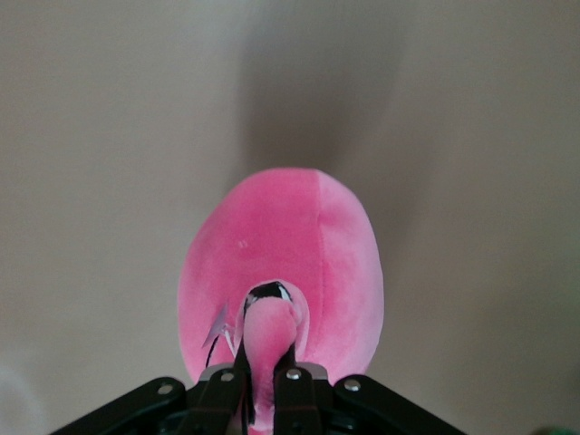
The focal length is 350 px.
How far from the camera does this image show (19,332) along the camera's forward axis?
19.66 inches

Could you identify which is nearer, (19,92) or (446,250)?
(19,92)

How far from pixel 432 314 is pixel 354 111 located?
13.63 inches

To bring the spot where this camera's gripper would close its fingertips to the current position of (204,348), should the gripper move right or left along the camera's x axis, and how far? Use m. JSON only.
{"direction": "left", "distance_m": 0.036}

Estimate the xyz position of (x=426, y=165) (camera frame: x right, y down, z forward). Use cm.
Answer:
(16.8, -6.7, 43.8)

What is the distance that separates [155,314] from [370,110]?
0.403 metres

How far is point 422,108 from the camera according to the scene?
40.6cm

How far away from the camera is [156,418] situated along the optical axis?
102mm

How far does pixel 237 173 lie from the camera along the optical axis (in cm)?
42.2

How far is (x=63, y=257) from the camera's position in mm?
454

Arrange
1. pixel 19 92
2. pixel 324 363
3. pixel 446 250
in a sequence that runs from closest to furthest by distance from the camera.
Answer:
pixel 324 363, pixel 19 92, pixel 446 250

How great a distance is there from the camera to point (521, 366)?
63.0 cm

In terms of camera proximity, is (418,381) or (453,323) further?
(418,381)

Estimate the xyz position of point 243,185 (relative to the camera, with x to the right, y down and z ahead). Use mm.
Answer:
(-32, -22, 228)

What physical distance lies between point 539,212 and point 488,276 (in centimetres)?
11.6

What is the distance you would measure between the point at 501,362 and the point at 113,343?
65.3 cm

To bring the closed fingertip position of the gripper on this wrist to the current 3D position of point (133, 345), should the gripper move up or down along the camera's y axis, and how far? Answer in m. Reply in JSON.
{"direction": "down", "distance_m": 0.133}

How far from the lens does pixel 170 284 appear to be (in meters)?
0.485

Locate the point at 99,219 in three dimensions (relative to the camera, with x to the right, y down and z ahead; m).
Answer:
(-0.240, 0.001, 0.434)

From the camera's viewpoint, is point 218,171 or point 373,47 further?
point 218,171

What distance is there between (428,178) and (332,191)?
28.5 cm

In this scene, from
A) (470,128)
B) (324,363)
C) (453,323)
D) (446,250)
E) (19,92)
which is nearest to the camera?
(324,363)

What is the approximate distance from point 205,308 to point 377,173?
31.1cm

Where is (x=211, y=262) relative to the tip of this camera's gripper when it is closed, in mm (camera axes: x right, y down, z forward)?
(-35, -35, 35)

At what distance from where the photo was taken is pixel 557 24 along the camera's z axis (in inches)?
14.89

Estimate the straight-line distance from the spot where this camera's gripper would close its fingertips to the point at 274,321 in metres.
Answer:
0.036

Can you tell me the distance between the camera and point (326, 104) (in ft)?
1.297
